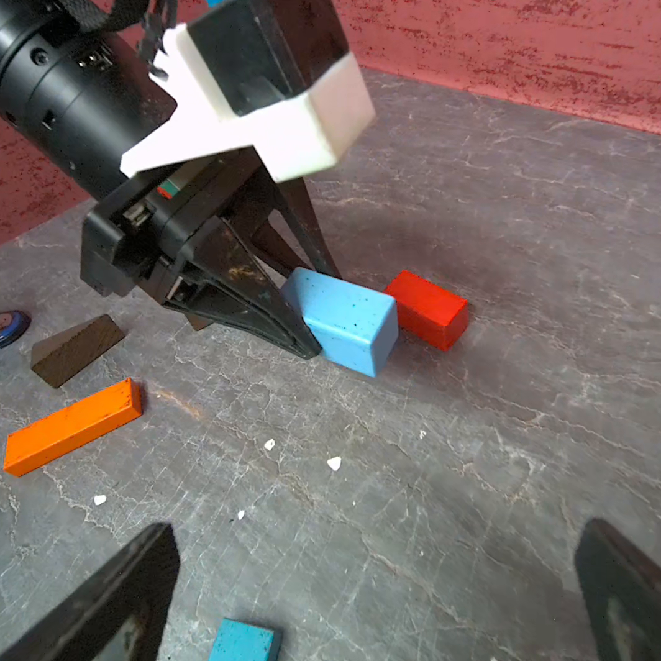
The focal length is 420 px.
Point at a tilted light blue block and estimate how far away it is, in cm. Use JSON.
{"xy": [348, 323], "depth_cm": 19.3}
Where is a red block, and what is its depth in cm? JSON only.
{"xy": [425, 309], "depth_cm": 30.4}
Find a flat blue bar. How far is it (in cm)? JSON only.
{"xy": [239, 658], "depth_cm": 20.0}
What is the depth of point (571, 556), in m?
0.219
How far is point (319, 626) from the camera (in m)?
0.216
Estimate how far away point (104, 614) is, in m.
0.070
